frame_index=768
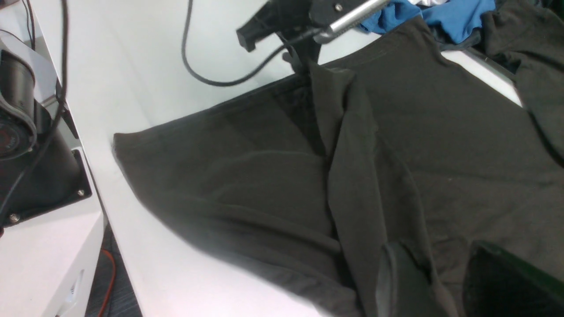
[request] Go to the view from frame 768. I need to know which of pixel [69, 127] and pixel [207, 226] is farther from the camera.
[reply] pixel [69, 127]
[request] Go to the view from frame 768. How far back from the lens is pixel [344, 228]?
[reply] 16.5 inches
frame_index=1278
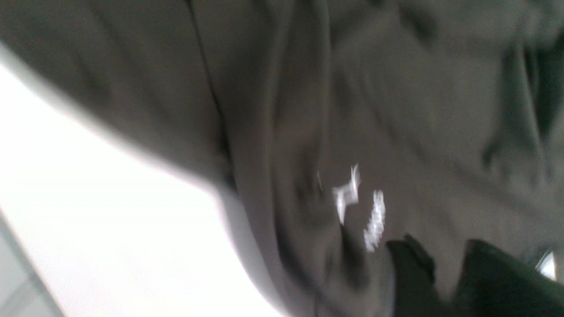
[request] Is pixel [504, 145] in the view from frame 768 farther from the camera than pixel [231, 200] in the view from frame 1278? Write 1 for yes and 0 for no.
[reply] 1
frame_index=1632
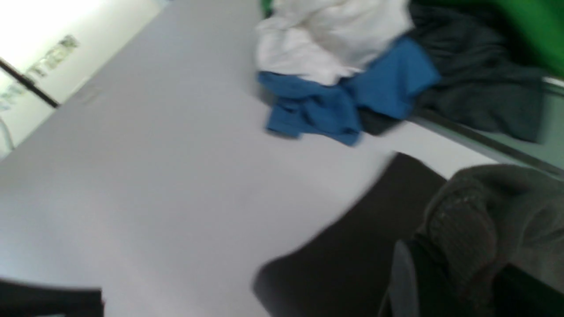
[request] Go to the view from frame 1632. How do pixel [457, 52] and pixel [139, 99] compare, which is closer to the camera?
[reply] pixel [457, 52]
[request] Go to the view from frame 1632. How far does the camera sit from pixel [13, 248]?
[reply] 25.7 inches
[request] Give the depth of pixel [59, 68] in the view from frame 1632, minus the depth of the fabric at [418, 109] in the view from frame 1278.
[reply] 29.4 inches
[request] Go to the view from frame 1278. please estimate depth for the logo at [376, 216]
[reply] 13.0 inches
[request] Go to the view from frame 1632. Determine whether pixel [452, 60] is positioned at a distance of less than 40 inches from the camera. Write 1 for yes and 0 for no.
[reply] 1
